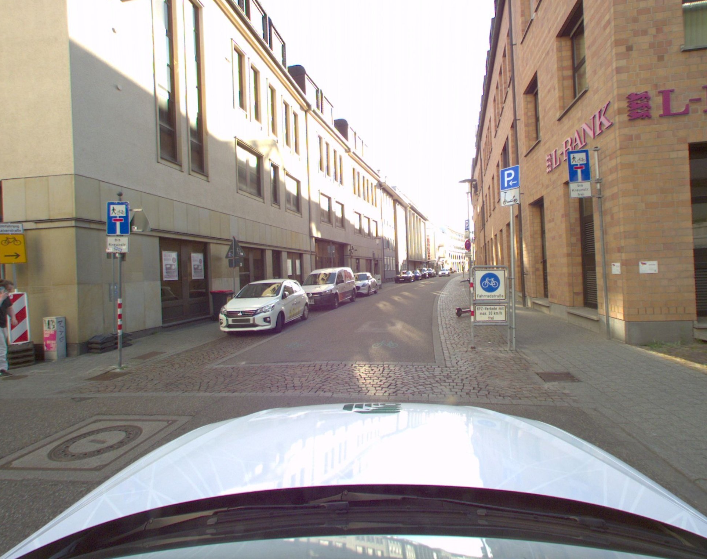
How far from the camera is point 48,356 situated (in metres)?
8.07

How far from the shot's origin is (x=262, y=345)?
8103mm

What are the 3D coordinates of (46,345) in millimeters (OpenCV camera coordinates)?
(-6810, 1442, 8226)

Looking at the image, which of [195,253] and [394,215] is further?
[394,215]

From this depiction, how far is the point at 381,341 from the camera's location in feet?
25.5

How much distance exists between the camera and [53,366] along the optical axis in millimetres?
7723

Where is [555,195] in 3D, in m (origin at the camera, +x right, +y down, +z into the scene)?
(5.51, -2.28, 9.43)

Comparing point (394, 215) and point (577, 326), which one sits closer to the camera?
point (577, 326)

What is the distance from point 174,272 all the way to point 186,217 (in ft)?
5.78

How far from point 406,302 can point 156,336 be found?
31.7 feet

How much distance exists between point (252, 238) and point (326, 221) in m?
10.5

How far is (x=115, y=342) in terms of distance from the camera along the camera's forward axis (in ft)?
27.9

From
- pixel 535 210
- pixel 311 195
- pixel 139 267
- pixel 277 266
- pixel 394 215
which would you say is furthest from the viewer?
pixel 394 215

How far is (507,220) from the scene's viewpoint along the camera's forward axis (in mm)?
17078

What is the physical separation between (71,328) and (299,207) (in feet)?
48.3

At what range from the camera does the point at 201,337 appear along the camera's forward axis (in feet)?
32.5

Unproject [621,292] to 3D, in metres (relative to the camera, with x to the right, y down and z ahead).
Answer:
(5.06, 0.25, 6.54)

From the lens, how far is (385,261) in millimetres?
43263

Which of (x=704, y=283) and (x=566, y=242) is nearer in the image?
(x=704, y=283)

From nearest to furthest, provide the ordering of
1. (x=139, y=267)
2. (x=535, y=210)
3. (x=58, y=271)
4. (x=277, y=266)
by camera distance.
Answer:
(x=58, y=271) < (x=139, y=267) < (x=535, y=210) < (x=277, y=266)

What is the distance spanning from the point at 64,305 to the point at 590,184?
11.5 m

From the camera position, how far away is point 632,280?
6.36m

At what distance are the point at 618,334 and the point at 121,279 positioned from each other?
11.3 meters
